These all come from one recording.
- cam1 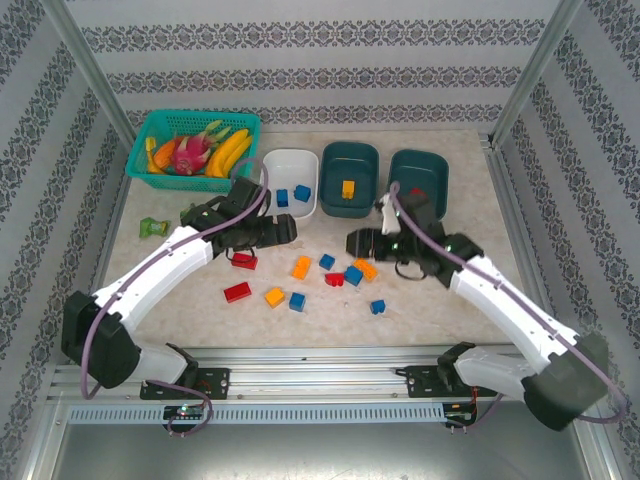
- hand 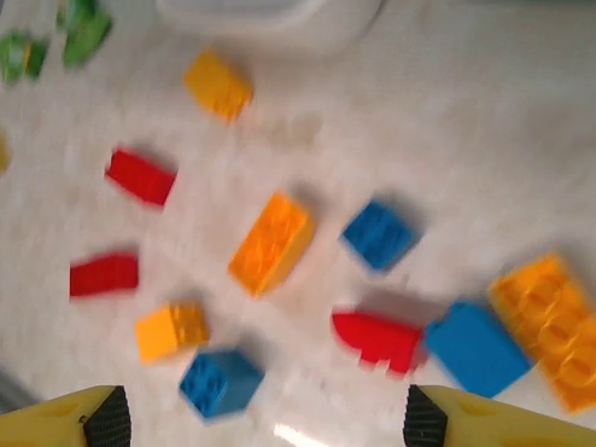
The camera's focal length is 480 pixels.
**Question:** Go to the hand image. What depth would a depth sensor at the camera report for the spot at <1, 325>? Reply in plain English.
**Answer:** 48.4 cm from the camera.

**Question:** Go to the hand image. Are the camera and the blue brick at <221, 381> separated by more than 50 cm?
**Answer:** No.

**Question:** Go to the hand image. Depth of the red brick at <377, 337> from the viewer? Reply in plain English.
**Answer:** About 24.7 cm.

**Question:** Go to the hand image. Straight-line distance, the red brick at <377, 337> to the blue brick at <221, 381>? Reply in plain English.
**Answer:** Estimated: 10.0 cm.

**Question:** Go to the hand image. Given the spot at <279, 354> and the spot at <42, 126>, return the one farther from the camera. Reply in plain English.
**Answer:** The spot at <42, 126> is the more distant one.

